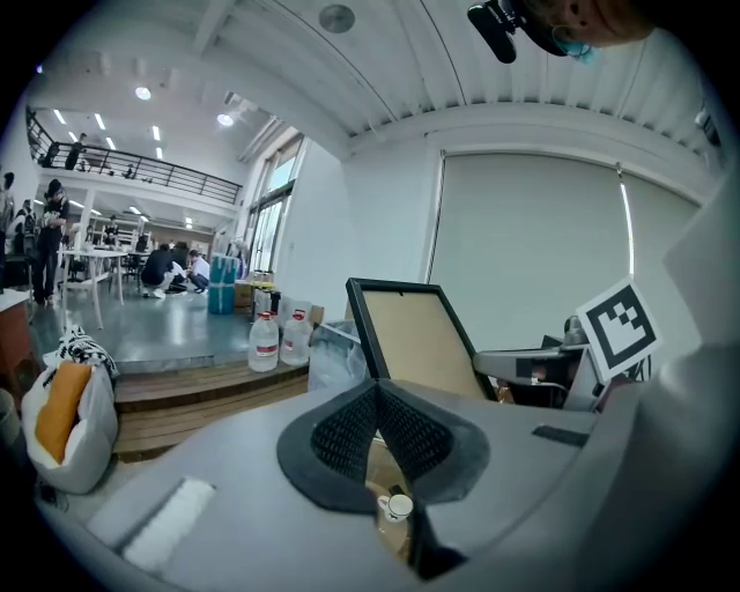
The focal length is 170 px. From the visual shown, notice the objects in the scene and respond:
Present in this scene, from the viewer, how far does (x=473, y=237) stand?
4.456ft

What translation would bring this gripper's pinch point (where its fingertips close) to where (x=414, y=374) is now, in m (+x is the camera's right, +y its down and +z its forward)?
(0.032, 0.021, 0.052)

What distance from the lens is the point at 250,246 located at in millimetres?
4483

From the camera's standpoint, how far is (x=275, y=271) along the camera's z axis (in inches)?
108.97

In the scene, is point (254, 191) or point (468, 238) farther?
point (254, 191)

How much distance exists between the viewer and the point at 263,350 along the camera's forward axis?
138.2 centimetres

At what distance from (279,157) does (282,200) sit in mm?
2469

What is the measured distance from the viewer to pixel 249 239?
4.63 m

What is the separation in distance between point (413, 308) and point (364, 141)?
2348 millimetres

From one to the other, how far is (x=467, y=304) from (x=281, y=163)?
6.11 m

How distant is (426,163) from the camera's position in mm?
1361

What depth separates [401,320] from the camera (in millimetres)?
193

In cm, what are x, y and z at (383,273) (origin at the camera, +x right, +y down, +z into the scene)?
(8.8, -22.7, 158.6)

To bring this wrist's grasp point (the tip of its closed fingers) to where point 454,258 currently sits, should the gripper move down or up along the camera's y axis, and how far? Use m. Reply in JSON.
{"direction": "up", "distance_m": 0.406}

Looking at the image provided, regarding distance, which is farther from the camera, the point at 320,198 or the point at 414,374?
the point at 320,198

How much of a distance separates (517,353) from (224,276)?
3.24m

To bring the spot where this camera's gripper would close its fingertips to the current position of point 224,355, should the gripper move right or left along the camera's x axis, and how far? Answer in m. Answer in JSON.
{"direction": "left", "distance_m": 1.399}

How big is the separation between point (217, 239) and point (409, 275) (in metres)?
7.35

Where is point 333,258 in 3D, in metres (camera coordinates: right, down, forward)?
(-0.465, -0.464, 1.979)

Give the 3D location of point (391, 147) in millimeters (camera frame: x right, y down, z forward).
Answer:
(194, -1658, 1568)

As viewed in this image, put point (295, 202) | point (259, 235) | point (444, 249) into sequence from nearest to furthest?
point (444, 249) → point (295, 202) → point (259, 235)

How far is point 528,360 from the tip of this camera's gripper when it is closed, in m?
0.15

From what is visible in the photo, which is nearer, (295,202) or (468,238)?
(468,238)

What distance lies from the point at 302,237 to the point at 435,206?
1.85 metres

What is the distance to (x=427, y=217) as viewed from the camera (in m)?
1.36

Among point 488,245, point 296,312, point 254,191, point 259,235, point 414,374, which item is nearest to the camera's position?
point 414,374

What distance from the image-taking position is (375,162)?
1683mm
